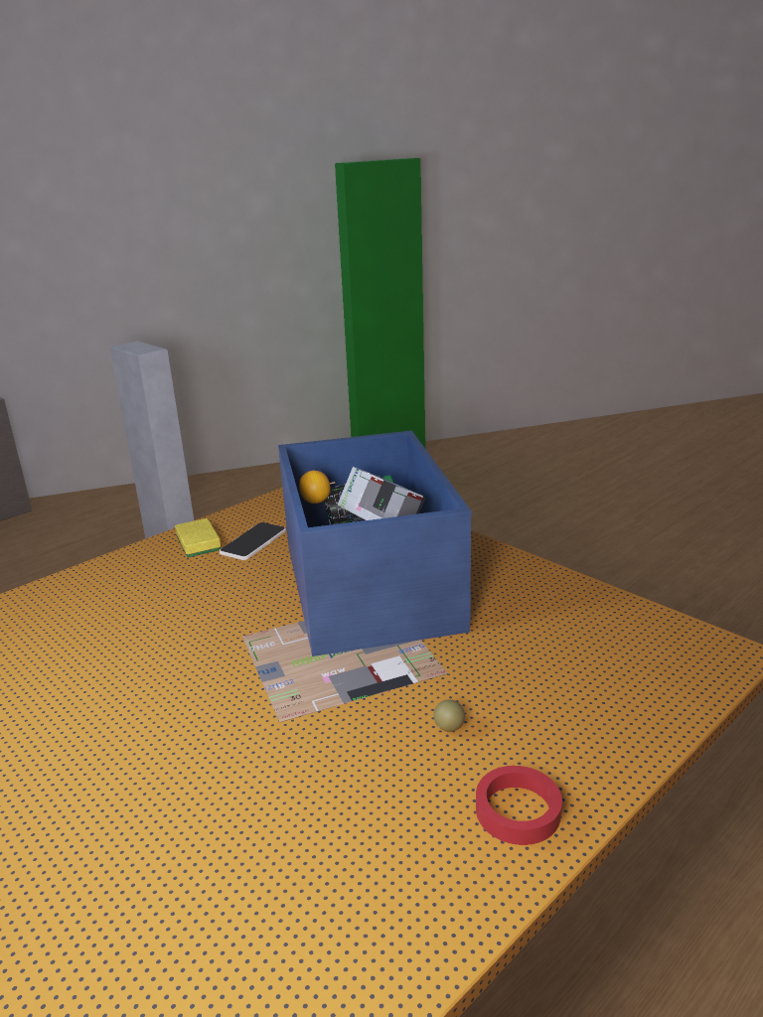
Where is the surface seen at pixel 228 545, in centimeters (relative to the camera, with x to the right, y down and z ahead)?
(-30.7, 7.5, 158.8)

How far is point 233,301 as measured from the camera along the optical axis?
3652mm

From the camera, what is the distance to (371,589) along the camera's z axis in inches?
48.00

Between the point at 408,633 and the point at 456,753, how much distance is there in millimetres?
263

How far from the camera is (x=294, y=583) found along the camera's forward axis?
1.458 m

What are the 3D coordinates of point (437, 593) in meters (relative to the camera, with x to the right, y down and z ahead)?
(0.089, 0.134, 1.247)

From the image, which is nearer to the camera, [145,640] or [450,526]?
[450,526]

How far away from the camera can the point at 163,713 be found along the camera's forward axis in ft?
3.733

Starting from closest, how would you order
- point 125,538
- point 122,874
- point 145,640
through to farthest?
1. point 122,874
2. point 145,640
3. point 125,538

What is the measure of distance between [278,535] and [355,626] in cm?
44.3

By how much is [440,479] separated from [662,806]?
1.117 meters

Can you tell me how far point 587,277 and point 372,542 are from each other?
11.054ft

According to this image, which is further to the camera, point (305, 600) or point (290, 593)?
point (290, 593)

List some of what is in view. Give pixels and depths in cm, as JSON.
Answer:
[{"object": "ball", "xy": [449, 715], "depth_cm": 105.6}]

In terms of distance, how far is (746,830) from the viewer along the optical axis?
5.966ft

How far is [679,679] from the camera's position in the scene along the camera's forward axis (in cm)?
116.1

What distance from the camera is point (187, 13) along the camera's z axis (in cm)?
315.7

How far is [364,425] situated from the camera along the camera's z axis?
11.590ft
